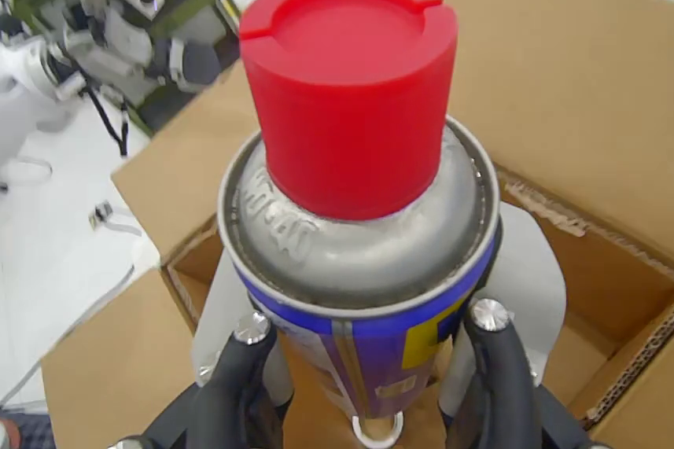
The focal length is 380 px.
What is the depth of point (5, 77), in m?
0.363
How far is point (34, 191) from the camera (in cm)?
188.9
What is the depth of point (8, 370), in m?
1.369
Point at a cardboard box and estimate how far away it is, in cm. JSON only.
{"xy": [650, 129], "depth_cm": 19.0}
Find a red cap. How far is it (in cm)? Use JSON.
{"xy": [349, 57], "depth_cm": 5.4}
